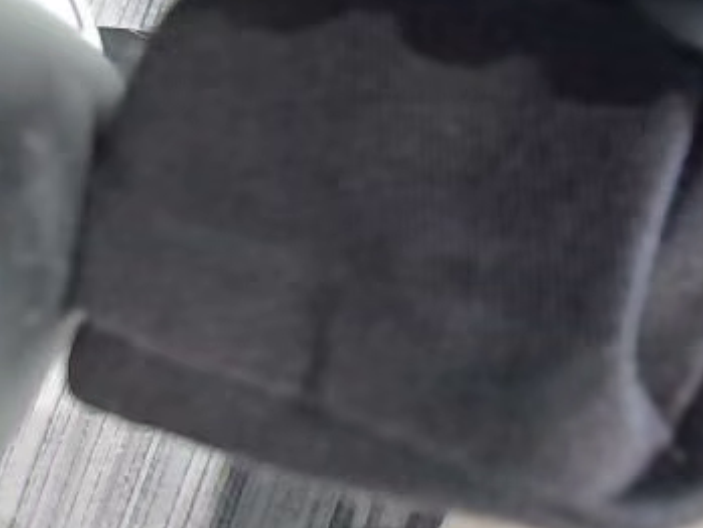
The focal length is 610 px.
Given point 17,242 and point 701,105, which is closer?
point 701,105

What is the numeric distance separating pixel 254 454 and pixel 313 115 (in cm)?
4.1

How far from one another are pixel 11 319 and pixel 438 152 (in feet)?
0.187

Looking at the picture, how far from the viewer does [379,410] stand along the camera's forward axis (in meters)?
0.071

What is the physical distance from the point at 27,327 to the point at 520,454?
6.4 cm

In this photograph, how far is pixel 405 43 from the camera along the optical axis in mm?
70

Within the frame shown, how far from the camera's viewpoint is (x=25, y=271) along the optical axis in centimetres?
8.6

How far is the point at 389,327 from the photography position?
7.1cm

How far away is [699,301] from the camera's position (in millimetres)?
62

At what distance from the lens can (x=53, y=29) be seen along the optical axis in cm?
9.7

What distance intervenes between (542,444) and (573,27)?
0.151ft

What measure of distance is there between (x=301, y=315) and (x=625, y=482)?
0.041 m

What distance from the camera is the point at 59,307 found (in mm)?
91

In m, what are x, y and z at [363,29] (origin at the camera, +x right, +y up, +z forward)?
(0.001, 0.028, 0.071)

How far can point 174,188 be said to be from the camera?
0.080 m

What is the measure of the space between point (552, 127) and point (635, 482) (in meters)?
0.041

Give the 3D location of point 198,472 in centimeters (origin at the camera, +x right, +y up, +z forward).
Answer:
(-23.1, -32.7, 108.9)

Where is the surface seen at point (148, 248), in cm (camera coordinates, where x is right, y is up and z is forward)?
(-2.4, 0.2, 8.2)

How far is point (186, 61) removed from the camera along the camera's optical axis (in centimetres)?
8.0
